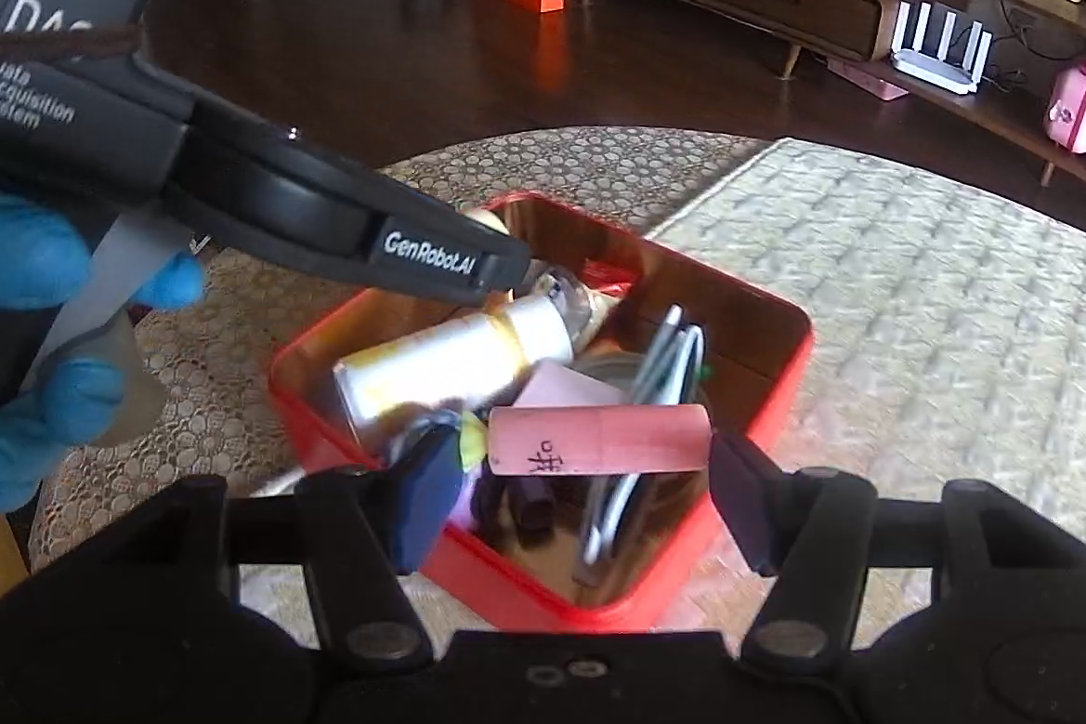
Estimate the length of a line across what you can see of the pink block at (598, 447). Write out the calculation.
True size ≈ 1.4 cm
Edges: (598, 407), (599, 474)
Size in the image = sqrt((599 - 598)^2 + (474 - 407)^2) = 67 px
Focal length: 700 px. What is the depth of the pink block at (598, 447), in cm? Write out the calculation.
Distance = focal length * true size / size in the image = 700 * 1.4 / 67 = 14.6 cm
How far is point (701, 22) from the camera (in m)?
2.229
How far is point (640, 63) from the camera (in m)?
1.924
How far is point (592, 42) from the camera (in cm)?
203.9
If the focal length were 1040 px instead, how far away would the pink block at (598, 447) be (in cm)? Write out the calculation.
Distance = focal length * true size / size in the image = 1040 * 1.4 / 67 = 21.7 cm
